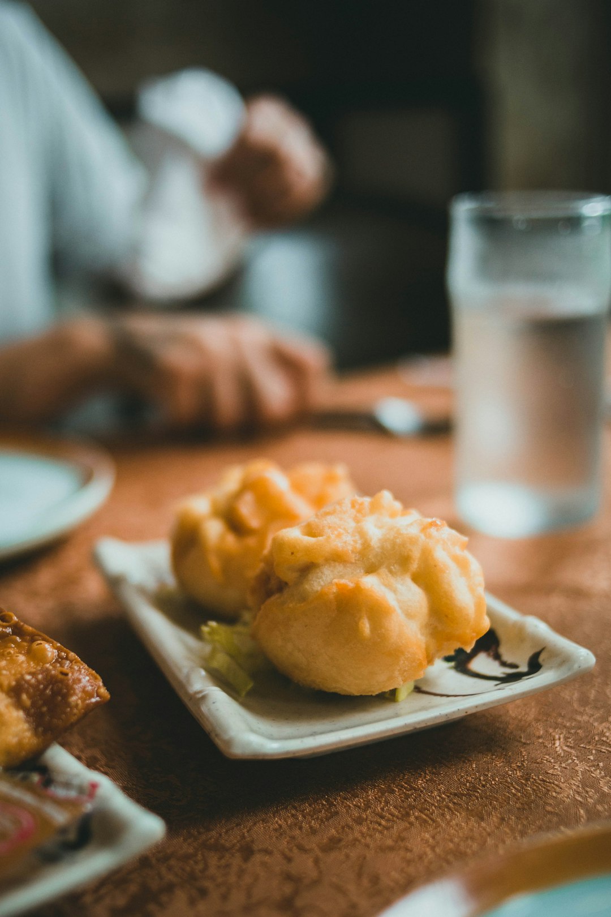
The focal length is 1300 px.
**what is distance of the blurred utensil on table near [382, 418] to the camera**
74.4 cm

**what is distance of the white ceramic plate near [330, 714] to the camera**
41.1 cm

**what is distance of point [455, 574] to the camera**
41.7 cm

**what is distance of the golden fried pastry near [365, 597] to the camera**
40.6 cm

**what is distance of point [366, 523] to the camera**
42.4 cm

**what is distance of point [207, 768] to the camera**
41.4 cm

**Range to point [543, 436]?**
56.8 cm

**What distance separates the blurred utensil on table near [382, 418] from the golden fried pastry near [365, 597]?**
34.5 cm

